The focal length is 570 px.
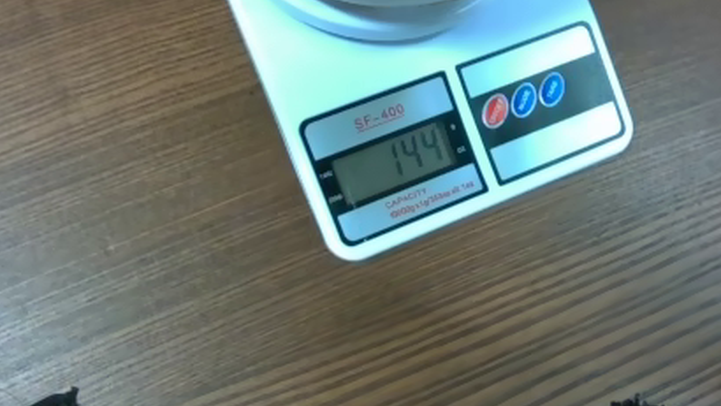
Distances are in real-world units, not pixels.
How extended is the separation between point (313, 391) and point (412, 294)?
60 millimetres

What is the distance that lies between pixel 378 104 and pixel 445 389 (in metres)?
0.127

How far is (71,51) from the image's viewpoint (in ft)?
0.818

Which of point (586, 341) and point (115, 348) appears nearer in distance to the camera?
point (115, 348)

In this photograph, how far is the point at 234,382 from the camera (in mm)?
237

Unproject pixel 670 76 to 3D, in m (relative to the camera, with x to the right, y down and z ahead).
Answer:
(0.155, -0.063, 0.286)

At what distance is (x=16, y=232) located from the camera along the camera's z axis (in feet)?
0.771

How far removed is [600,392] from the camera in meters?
0.257

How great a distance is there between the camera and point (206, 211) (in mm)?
246

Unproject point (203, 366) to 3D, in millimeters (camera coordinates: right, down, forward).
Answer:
(-66, 69, 236)

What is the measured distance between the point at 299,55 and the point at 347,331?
0.118m

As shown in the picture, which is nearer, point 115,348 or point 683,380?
point 115,348

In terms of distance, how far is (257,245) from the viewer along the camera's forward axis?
24.7 centimetres

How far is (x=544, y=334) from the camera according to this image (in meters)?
0.257

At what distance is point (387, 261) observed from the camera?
0.253m

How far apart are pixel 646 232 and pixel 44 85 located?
0.922ft

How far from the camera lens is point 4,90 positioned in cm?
24.3

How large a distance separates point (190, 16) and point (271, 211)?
0.095 meters

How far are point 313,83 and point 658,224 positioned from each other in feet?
0.581

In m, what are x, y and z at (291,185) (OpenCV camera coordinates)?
(-0.031, -0.007, 0.253)
